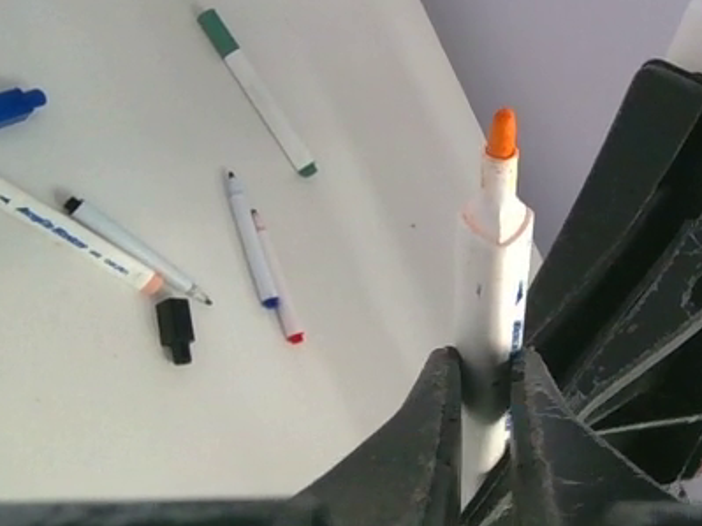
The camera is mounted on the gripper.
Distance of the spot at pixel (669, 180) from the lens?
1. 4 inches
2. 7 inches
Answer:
2. 7 inches
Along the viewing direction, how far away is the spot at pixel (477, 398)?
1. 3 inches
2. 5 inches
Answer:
2. 5 inches
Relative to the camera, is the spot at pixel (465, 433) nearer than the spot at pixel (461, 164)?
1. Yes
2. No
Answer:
1. Yes
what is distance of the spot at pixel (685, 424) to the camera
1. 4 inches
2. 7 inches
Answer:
2. 7 inches
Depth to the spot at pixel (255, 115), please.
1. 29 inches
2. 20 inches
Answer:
2. 20 inches
